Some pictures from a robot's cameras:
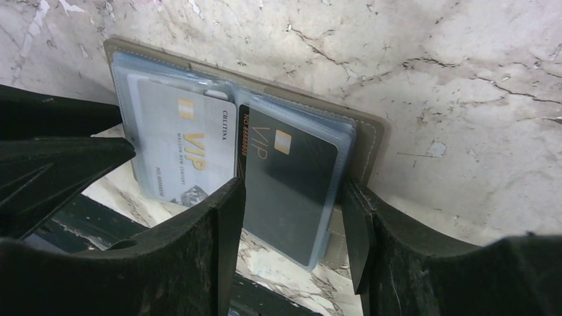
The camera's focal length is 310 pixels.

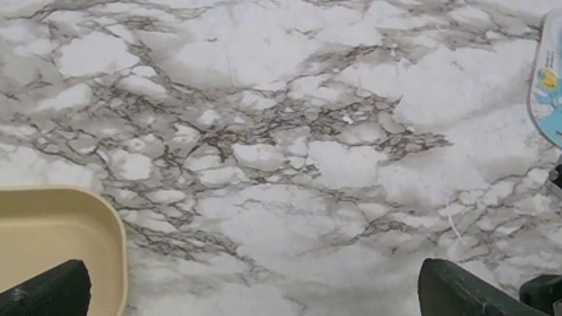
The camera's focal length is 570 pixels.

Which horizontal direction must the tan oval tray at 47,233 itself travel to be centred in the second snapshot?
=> Right.
